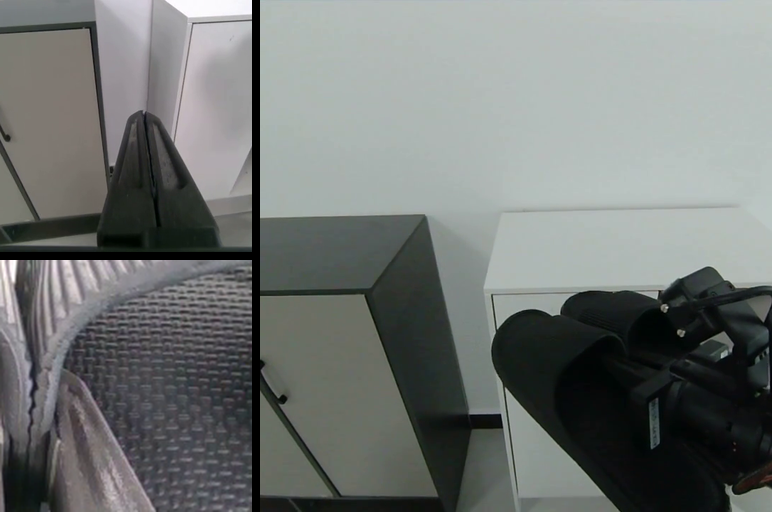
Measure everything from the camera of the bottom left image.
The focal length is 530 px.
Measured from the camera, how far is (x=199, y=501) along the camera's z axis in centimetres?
12.6

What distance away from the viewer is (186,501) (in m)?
0.125

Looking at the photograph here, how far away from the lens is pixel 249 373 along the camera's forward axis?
0.143 m

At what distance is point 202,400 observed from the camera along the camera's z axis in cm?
13.7

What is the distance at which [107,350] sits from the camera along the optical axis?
0.133 meters

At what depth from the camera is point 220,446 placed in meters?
0.134

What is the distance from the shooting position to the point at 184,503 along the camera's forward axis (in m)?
0.125

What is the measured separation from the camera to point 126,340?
5.33 inches
